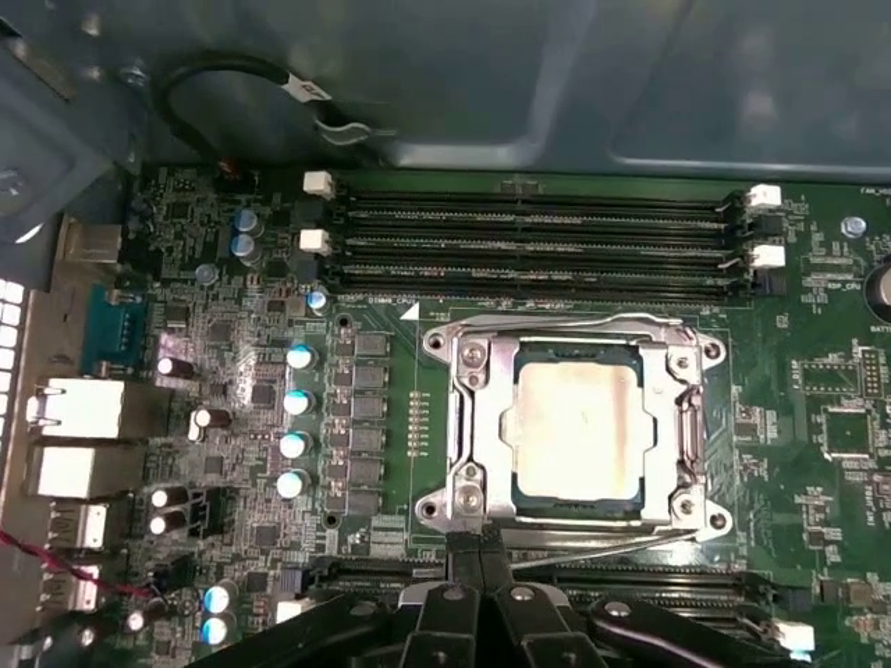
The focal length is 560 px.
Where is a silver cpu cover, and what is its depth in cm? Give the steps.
Pixel: (561, 432)
Edges: (449, 433), (703, 428)
Span in the image = √((703 − 449)² + (433 − 428)²) = 254 px
True span ≈ 8.3 cm
Distance from the camera = focal length × true span ÷ span in the image = 560 × 8.3 ÷ 254 = 18.3 cm
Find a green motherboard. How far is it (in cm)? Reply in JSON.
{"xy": [797, 404], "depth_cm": 18.5}
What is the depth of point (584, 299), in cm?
18.9
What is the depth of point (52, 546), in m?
0.165
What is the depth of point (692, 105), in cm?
15.8
